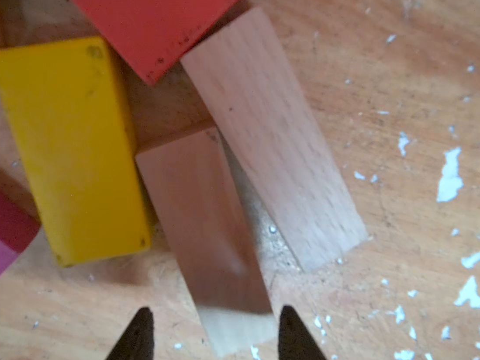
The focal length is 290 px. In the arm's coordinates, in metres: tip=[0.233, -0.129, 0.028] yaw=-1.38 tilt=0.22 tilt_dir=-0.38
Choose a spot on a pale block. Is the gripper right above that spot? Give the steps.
Pale block: at (200, 220)
Where the gripper would land: (214, 314)
Error right in the picture ≈ -0.004 m
Error up in the picture ≈ 0.032 m
Picture right, in the arm's axes = (cos(yaw), sin(yaw)) = (cos(-1.38), sin(-1.38)) = (0.190, -0.982)
Picture up, in the arm's axes = (-sin(yaw), cos(yaw)) = (0.982, 0.190)
Move = error right × picture right + error up × picture up = -0.004 × (0.190, -0.982) + 0.032 × (0.982, 0.190) = (0.031, 0.010) m
Target = tip + move = (0.233, -0.129) + (0.031, 0.010) = (0.264, -0.119) m
Length of the move = √(0.031² + 0.010²) = 0.033 m
Lined up (within 0.02 m)? 0.033 ≥ 0.02, so no
